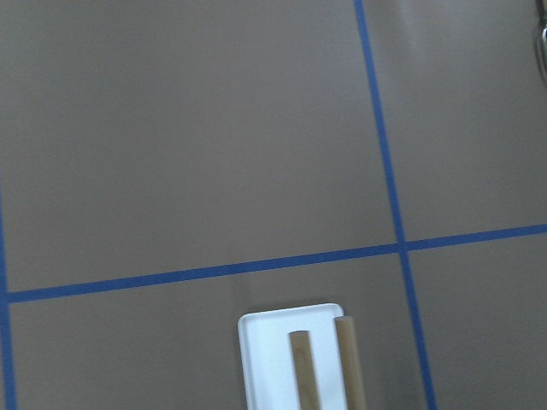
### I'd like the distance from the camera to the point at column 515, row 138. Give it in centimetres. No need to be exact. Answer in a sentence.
Relative to the camera, the point at column 515, row 138 sits at a depth of 47 centimetres.

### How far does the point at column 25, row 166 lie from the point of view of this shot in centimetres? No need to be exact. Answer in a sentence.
The distance from the camera to the point at column 25, row 166 comes out to 39 centimetres.

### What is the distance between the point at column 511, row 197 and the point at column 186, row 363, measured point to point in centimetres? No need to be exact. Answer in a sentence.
The straight-line distance between the point at column 511, row 197 and the point at column 186, row 363 is 40 centimetres.

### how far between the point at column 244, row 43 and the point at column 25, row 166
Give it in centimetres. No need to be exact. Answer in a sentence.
The 3D distance between the point at column 244, row 43 and the point at column 25, row 166 comes to 26 centimetres.

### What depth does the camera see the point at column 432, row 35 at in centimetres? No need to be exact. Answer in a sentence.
Seen from the camera, the point at column 432, row 35 lies at a depth of 47 centimetres.

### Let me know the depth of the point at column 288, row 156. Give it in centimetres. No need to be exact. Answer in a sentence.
In camera coordinates, the point at column 288, row 156 has a depth of 43 centimetres.

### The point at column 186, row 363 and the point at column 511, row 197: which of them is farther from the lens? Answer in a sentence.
Comparing the point at column 511, row 197 and the point at column 186, row 363, the more distant object is the point at column 511, row 197.

